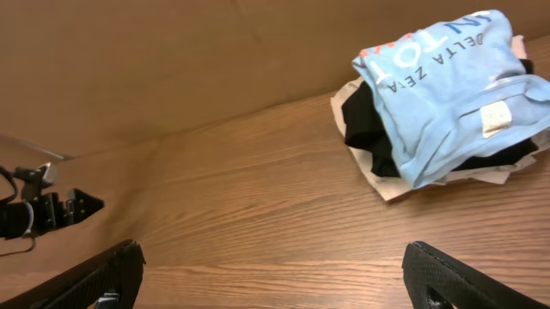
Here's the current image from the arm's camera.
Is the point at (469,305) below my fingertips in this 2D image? Yep.
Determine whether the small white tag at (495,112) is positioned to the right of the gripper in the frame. Yep.
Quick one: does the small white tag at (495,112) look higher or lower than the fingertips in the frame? Higher.
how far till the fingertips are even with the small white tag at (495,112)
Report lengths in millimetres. 240 millimetres.
